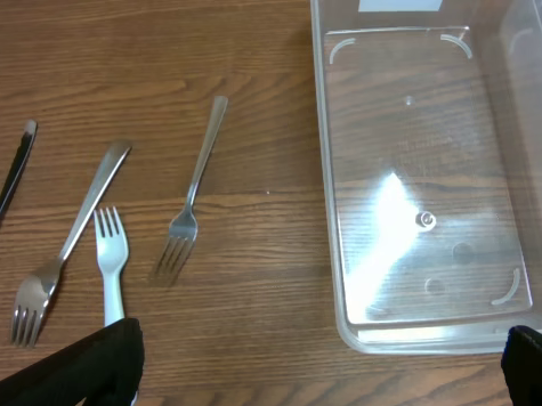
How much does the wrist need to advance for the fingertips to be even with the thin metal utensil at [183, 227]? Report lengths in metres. 0.207 m
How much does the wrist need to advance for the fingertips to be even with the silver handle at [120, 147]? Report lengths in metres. 0.255 m
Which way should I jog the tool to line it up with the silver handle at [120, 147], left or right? left
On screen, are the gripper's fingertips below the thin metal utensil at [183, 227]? yes
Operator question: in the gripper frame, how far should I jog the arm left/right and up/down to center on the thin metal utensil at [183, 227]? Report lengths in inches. 4.8 in left, then 3.3 in down
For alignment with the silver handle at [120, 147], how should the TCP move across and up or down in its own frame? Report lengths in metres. 0.187 m left, then 0.028 m down
